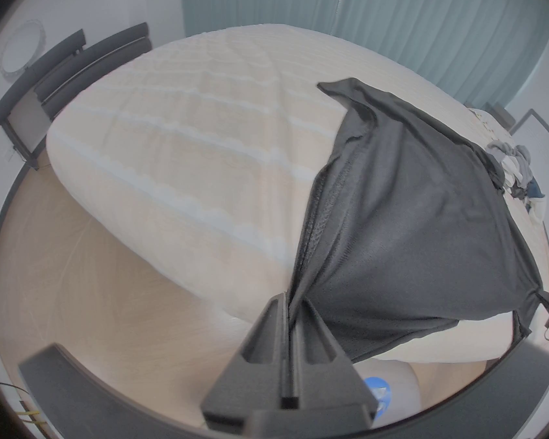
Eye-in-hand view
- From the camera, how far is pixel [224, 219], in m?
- Estimated at 0.130 m.
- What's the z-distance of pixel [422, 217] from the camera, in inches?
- Roughly 4.9 in.
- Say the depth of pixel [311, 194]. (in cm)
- Somewhere near 13.6 cm.
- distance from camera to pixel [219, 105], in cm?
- I'd say 18.5 cm.
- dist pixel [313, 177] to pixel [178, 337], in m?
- It comes to 0.569 m.
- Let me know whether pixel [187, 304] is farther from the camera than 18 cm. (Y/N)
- Y
